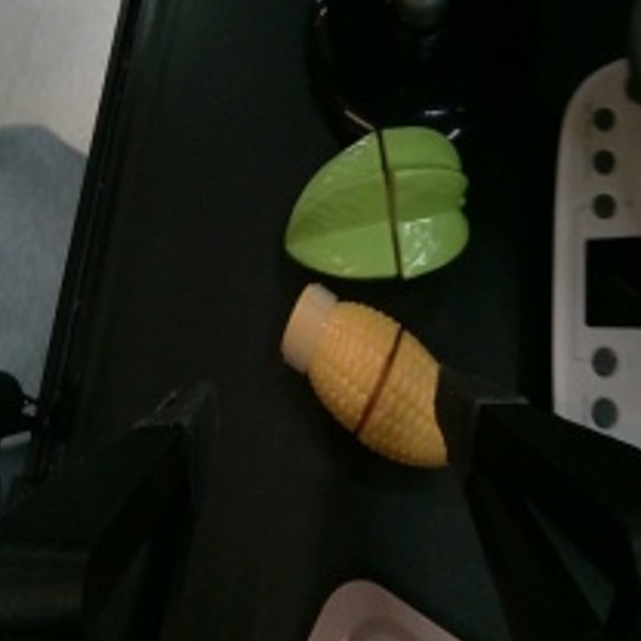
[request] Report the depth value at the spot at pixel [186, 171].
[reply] 259 mm
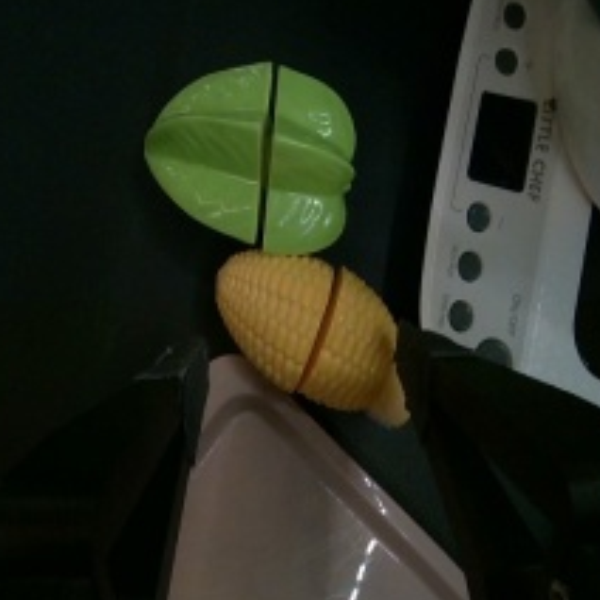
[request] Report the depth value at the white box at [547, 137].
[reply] 167 mm
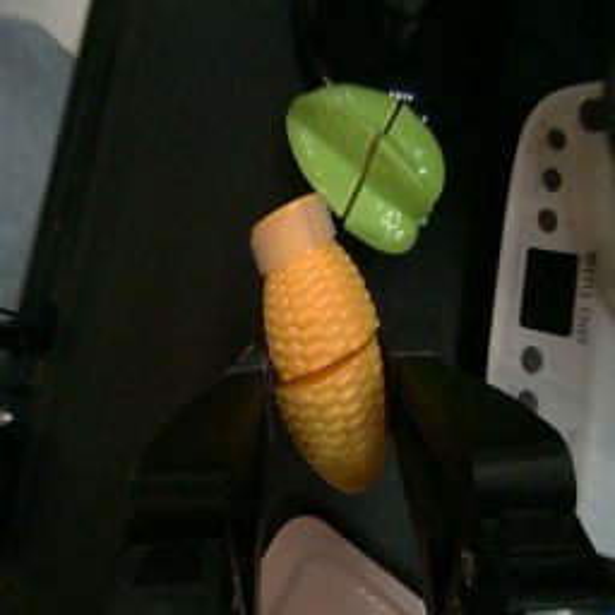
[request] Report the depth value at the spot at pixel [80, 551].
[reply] 174 mm
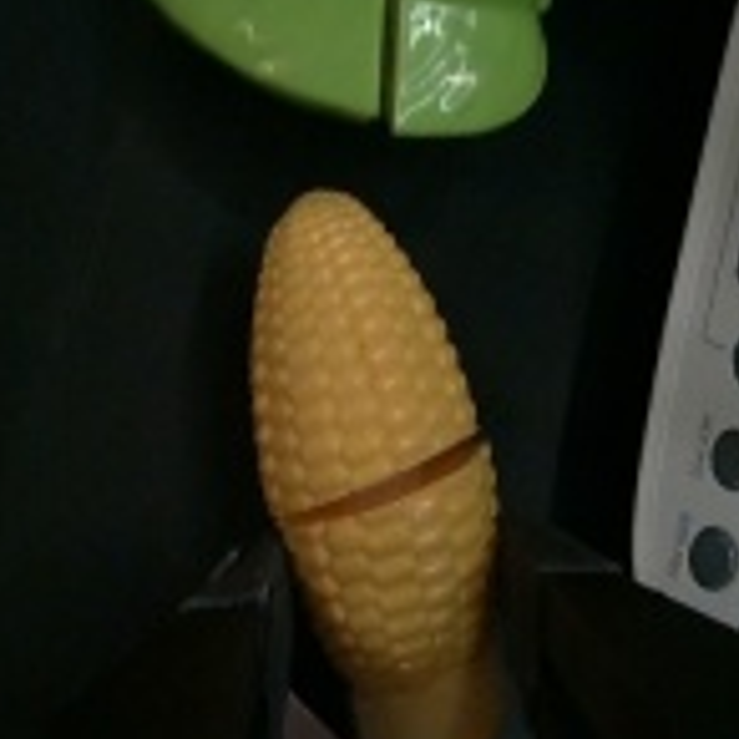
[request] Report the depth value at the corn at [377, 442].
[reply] 123 mm
